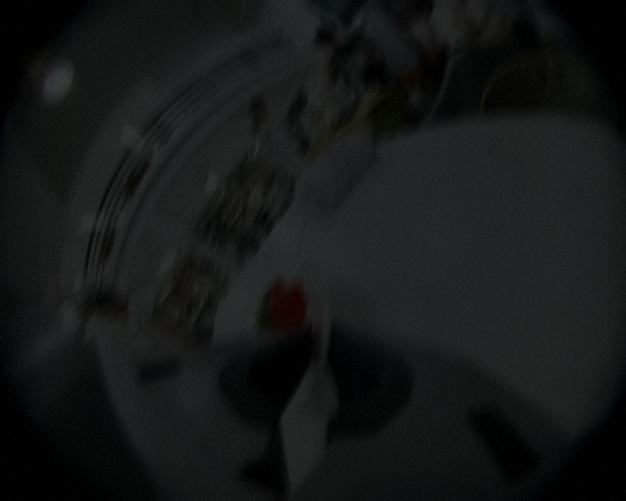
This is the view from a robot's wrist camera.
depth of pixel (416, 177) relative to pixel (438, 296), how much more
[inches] 2.7
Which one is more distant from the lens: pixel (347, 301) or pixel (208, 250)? pixel (208, 250)
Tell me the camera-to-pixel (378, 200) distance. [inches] 7.3
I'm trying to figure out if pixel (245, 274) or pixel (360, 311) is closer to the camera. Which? pixel (360, 311)
